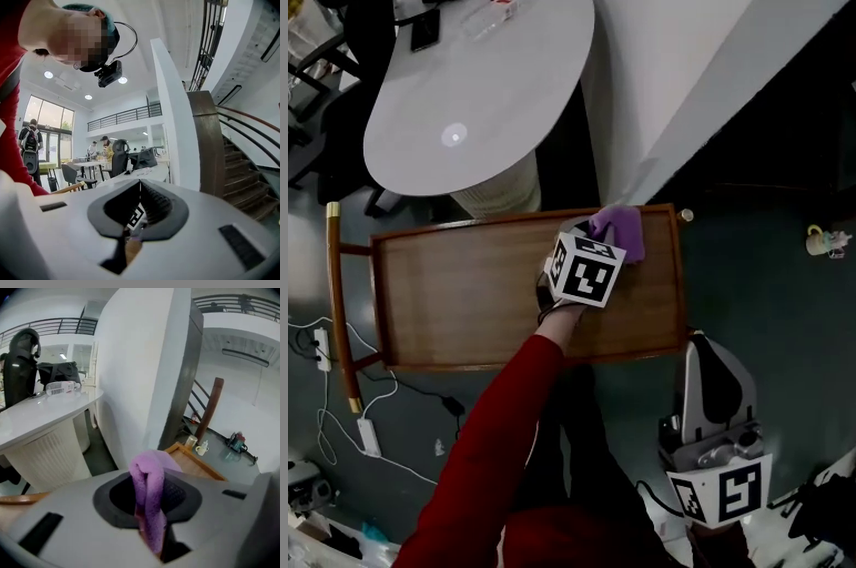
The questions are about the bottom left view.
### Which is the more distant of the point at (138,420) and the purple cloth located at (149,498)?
The point at (138,420)

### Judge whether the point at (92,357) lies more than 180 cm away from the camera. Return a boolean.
False

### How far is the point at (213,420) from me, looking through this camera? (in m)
1.989 m

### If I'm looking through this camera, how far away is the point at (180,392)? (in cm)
28.7 cm

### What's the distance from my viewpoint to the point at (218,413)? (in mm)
1816 mm

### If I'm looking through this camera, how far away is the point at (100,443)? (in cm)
108.2 cm

